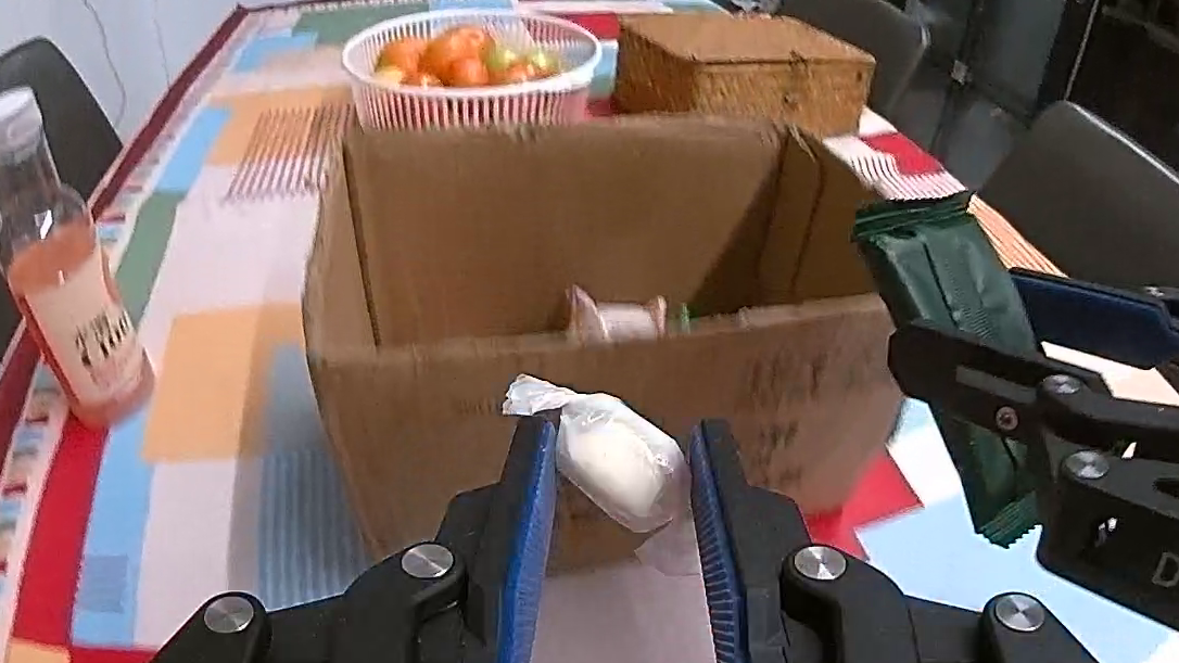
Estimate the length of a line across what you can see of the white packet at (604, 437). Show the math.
True size ≈ 1.7 cm
Edges: (568, 479), (630, 409)
Size in the image = √((630 - 568)² + (479 - 409)²) = 94 px
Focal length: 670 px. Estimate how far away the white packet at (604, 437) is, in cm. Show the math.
Depth = focal length × true size / size in the image = 670 × 1.7 / 94 = 12.1 cm
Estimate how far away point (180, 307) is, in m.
0.39
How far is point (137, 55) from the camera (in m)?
1.41
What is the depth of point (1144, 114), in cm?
234.4
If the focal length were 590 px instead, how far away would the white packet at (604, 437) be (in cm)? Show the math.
Depth = focal length × true size / size in the image = 590 × 1.7 / 94 = 10.7 cm
